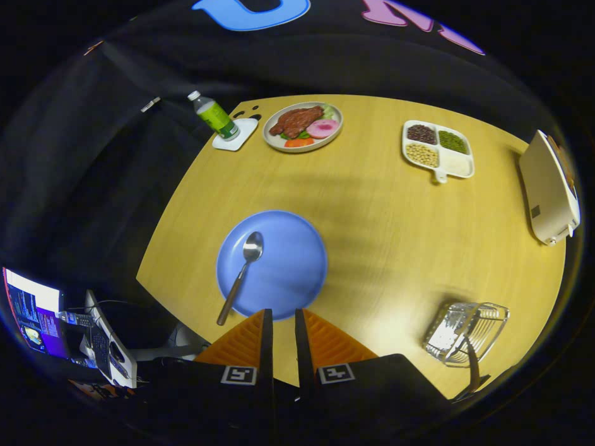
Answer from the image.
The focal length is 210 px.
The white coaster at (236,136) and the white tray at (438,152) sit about 53 centimeters from each other.
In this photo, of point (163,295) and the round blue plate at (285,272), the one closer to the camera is the round blue plate at (285,272).
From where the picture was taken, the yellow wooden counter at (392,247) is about 30 centimeters away.
